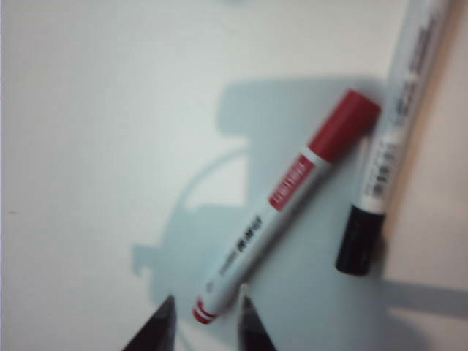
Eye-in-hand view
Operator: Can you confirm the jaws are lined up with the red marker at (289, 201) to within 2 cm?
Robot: No
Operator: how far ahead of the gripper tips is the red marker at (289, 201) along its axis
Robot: ~0.065 m
